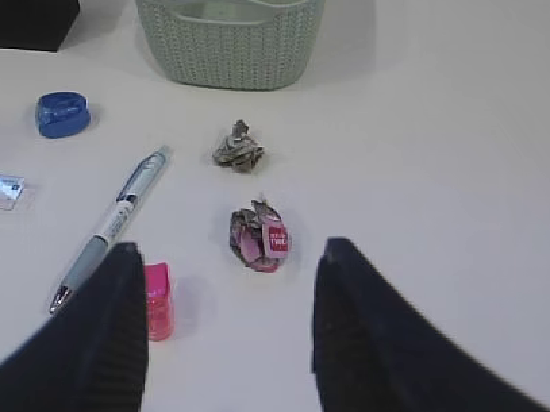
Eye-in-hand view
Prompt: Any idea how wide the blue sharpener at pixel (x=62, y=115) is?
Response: Around 3.9 cm, I'd say.

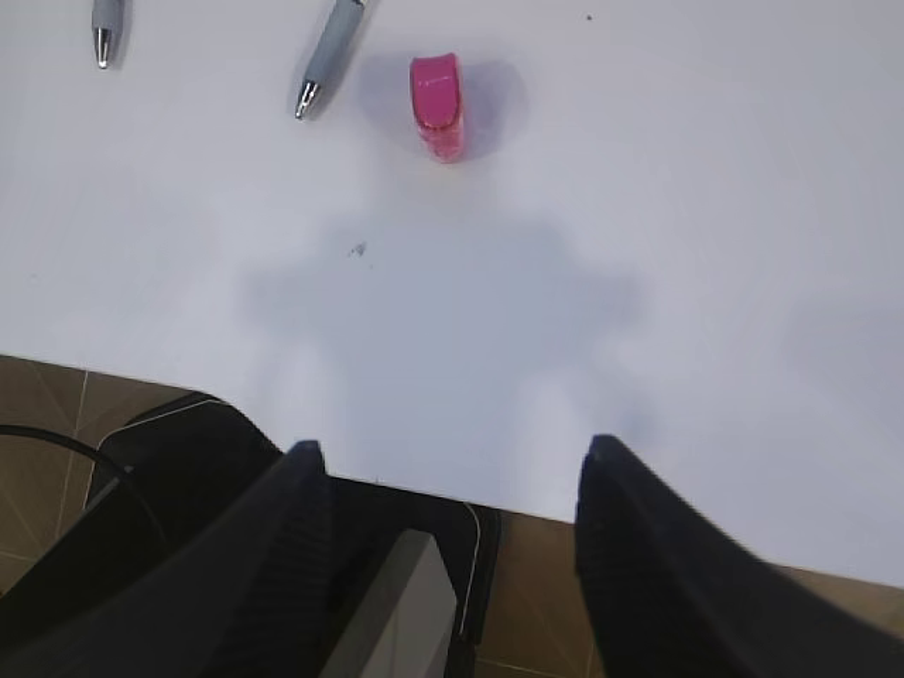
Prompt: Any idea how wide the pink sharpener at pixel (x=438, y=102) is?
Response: Around 1.8 cm, I'd say.

